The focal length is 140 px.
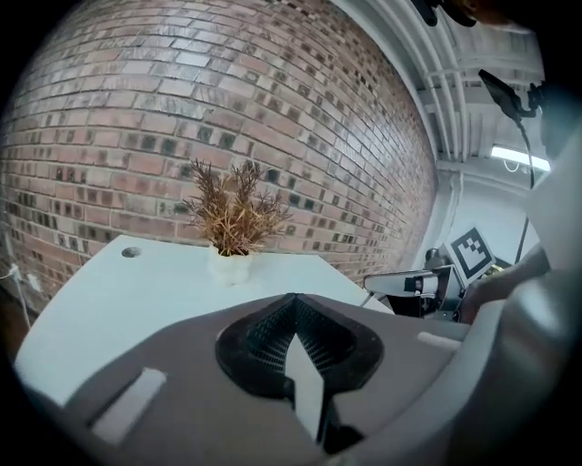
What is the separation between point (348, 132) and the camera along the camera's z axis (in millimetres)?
545

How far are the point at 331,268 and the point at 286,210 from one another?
31.0cm

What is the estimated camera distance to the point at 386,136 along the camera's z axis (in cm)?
69.2

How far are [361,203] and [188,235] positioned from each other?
82.7 centimetres

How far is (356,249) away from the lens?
866 mm

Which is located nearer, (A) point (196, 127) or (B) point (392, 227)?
(A) point (196, 127)

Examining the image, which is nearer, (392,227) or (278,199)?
(278,199)

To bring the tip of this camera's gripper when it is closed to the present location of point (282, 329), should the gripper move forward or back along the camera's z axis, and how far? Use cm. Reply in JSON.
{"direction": "back", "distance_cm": 2.5}

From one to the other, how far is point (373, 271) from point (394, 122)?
1259 millimetres

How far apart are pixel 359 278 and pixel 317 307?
1163 millimetres

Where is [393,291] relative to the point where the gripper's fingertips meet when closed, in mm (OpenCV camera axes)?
(130, 33, 47)

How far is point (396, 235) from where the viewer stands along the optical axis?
1220 millimetres

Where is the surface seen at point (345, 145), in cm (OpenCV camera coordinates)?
(23.7, -38.8, 55.7)

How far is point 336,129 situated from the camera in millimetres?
511

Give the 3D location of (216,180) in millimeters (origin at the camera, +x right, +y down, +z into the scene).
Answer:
(-233, -147, 373)

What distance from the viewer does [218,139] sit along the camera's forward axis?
33.4 cm

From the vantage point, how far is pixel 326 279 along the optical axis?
467 mm

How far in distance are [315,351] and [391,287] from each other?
14.6cm

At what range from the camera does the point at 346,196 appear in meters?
0.658

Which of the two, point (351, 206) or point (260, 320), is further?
point (351, 206)

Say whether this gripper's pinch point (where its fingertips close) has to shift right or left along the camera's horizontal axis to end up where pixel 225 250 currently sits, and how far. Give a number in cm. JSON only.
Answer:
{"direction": "left", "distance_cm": 14.9}

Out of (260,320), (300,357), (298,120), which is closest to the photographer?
(260,320)

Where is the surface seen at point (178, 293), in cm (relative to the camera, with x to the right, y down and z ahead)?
(-22.6, 12.7, 21.0)

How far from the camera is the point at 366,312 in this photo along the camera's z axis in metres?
0.075

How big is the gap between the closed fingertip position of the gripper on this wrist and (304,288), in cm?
29.4

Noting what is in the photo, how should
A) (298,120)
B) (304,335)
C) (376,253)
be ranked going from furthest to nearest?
(376,253) > (298,120) > (304,335)

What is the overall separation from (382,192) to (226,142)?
93.9 centimetres
